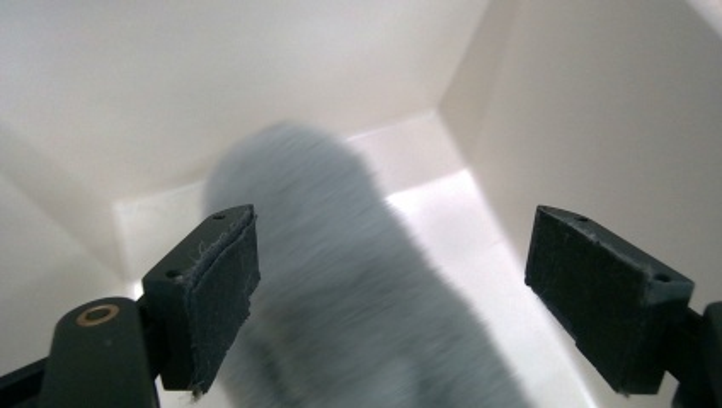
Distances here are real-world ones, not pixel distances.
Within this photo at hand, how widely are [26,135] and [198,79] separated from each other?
7.3 centimetres

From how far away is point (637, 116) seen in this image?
0.140 meters

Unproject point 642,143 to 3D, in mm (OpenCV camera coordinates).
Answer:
(109, -24, 142)

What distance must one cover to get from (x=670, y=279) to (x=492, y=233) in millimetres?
160

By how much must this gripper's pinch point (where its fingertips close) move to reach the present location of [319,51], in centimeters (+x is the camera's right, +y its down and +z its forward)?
(-2.8, -7.5, 4.9)

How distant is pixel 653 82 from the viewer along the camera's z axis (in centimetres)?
13.2

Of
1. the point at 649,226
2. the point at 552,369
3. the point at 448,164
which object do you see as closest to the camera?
the point at 649,226

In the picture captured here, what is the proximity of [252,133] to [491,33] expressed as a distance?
13.3 centimetres

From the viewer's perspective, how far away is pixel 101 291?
18.1cm

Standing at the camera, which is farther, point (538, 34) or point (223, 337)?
point (538, 34)

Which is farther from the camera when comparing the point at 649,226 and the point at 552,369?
the point at 552,369

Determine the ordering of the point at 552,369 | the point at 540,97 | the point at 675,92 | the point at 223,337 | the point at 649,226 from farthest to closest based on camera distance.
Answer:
1. the point at 552,369
2. the point at 540,97
3. the point at 649,226
4. the point at 675,92
5. the point at 223,337

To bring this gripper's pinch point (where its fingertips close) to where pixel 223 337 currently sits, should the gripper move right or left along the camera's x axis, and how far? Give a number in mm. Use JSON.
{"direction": "left", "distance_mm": 38}

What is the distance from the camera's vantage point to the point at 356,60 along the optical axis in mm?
176

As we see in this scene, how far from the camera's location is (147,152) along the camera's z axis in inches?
7.15

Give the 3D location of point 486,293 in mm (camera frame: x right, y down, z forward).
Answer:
(71, 51, 210)

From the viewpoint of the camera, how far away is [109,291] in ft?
0.609

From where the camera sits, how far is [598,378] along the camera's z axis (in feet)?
0.630

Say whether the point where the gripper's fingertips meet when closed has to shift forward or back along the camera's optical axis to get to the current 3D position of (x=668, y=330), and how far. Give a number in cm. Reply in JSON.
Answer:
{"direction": "back", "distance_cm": 4.8}

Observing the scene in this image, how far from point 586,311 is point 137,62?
16.6 centimetres

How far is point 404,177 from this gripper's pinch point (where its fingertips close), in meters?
0.119

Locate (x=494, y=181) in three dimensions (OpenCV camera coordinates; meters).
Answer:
(0.079, -0.014, 0.219)

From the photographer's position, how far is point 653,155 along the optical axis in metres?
0.140

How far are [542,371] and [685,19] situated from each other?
0.557ft

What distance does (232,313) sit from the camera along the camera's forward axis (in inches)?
3.23

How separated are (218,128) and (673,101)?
0.622ft
